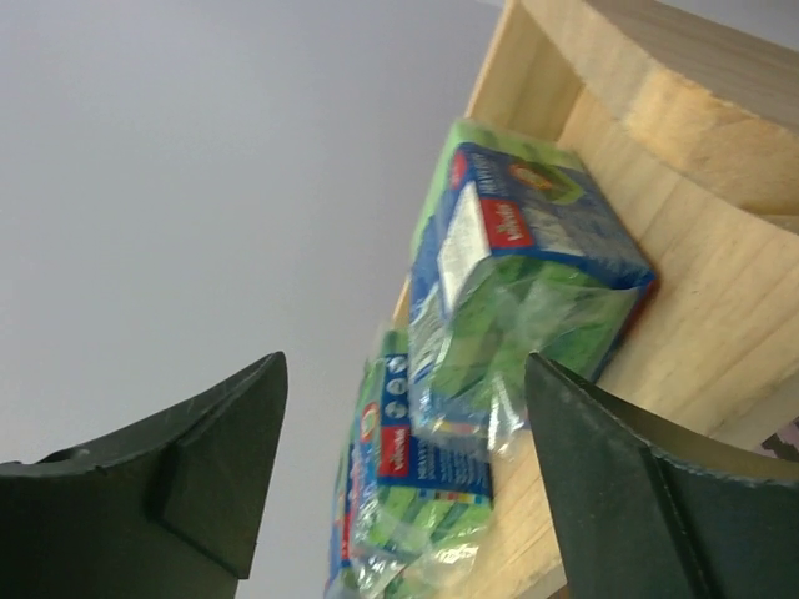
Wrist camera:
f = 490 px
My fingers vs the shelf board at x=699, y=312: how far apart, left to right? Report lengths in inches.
Roughly 3.5in right for the shelf board at x=699, y=312.
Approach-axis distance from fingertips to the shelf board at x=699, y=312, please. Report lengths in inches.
Around 0.5in forward.
